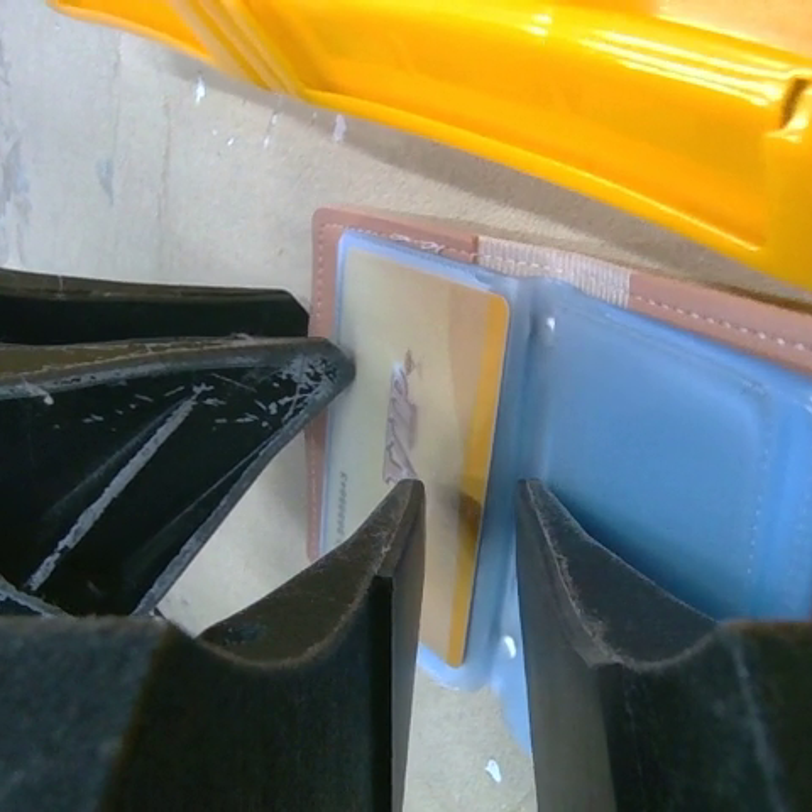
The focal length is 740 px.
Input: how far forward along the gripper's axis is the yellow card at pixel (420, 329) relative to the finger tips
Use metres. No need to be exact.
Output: 0.03
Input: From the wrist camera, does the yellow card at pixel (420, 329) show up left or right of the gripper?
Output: left
